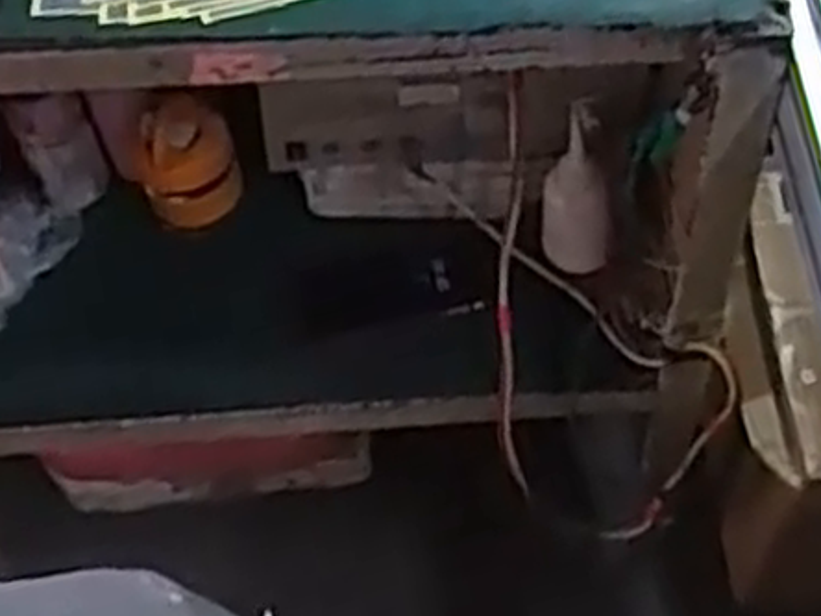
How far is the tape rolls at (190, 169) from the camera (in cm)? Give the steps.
Endpoints: (190, 92), (190, 230)
Real size ≈ 11.5 cm
Apparent size = 230 - 92 = 138 px
Focal length ≈ 1380 px
Depth = focal length × real size / apparent size = 1380 × 11.5 / 138 = 115.0 cm
